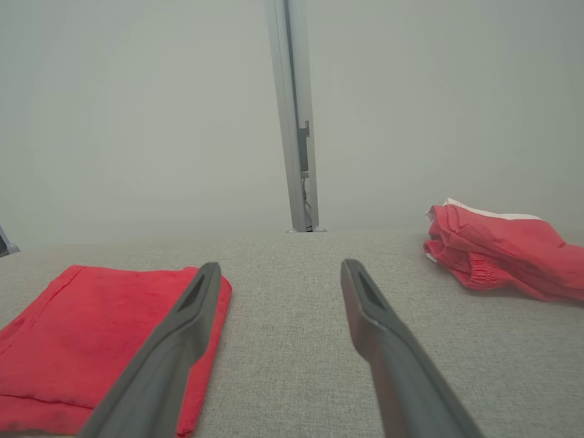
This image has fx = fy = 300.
Operator: From where the camera stands, is pixel (42, 403) or pixel (280, 98) closer?
Robot: pixel (42, 403)
Operator: From this vantage point, how far off is pixel (503, 100)? Round it.
Robot: 62 cm
Operator: Is the camera more than 150 cm away from pixel (221, 114)?
Robot: no
Operator: I need to know if pixel (31, 272) is closer than 20 cm to the camera.
Robot: no
Operator: Compute the depth of pixel (467, 42) in camera coordinates. Round it.
Robot: 60 cm
Operator: distance from camera to pixel (38, 206)? Round it.
Robot: 84 cm
